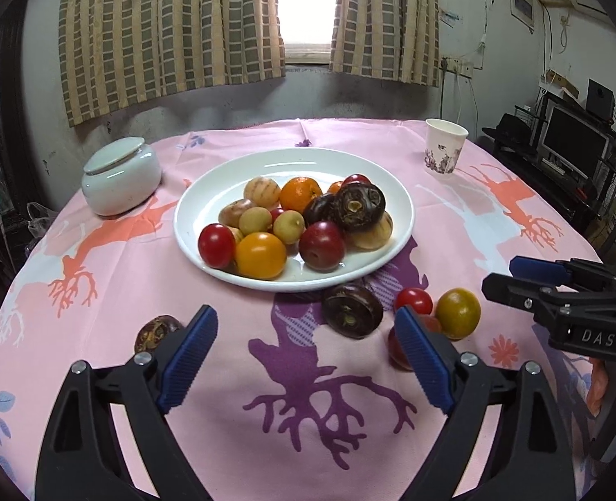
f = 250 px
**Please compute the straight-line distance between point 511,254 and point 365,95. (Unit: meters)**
About 0.909 m.

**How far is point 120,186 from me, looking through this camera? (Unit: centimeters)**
It's 26.1 cm away.

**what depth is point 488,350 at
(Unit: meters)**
It's roughly 0.157 m from the lens.

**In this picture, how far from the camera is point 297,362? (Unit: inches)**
Approximately 6.4 in.

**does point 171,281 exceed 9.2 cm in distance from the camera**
yes

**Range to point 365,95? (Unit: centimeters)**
Looks like 87.3 cm.

